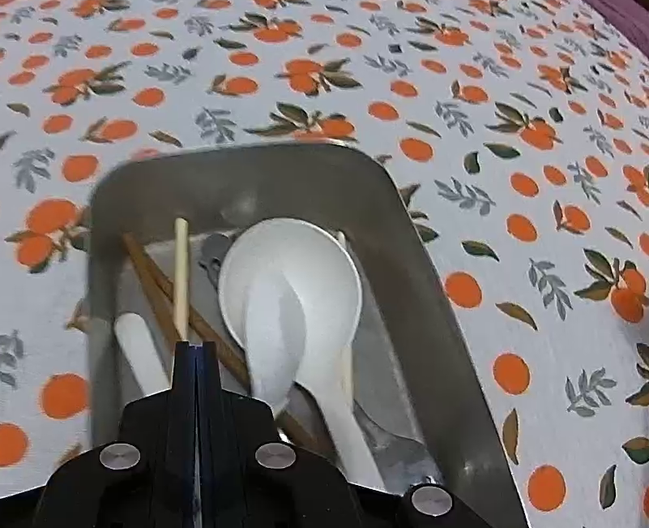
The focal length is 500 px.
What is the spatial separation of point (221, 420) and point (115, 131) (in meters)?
0.24

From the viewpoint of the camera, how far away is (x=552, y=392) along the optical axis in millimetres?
220

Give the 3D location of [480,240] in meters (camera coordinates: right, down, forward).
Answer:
(0.088, -0.012, 0.270)

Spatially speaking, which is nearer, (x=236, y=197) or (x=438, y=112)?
(x=236, y=197)

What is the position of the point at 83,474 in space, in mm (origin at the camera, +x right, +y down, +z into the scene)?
(-38, 36, 71)

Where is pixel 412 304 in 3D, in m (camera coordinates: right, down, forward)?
(0.036, 0.016, 0.199)

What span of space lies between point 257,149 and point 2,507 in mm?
171

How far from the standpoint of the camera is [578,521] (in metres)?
0.18

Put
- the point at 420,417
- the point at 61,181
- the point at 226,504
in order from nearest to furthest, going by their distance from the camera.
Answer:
1. the point at 226,504
2. the point at 420,417
3. the point at 61,181

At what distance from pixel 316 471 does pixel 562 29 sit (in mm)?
604

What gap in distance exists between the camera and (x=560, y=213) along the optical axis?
29.7cm

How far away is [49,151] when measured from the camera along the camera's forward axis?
257 millimetres

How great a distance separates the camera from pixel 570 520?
0.601ft

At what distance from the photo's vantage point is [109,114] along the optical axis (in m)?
0.28

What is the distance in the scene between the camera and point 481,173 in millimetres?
305

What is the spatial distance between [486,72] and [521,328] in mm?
245

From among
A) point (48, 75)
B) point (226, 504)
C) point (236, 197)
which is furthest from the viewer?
point (48, 75)

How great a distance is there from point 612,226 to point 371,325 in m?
0.20

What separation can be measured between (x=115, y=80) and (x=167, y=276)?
0.18 meters

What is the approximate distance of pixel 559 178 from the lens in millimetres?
319

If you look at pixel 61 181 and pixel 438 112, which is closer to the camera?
pixel 61 181

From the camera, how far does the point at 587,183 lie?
12.71 inches

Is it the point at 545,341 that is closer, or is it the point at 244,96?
the point at 545,341
